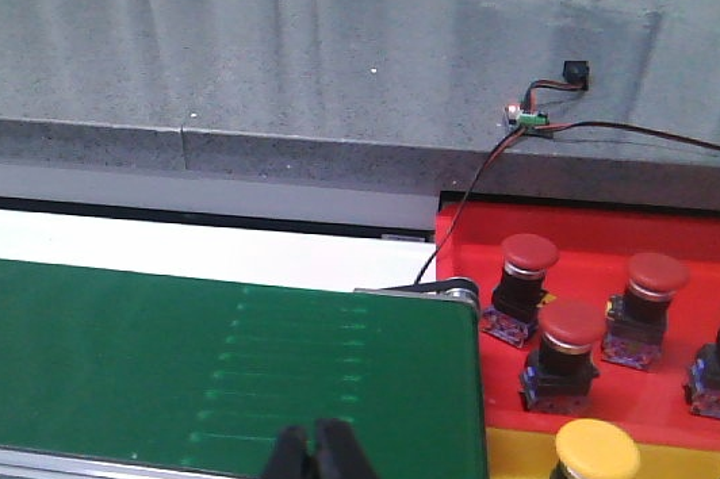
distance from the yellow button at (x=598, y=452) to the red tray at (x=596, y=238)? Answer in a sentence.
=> Measured in 3D, the distance from the yellow button at (x=598, y=452) to the red tray at (x=596, y=238) is 11.8 inches.
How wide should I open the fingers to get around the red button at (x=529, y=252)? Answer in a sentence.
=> From the image, the width of the red button at (x=529, y=252) is estimated at 1.4 inches.
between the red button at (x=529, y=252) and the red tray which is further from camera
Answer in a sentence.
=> For the red button at (x=529, y=252) versus the red tray, the deeper object is the red tray.
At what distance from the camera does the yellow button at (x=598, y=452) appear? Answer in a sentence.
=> The distance from the camera to the yellow button at (x=598, y=452) is 12.4 inches.
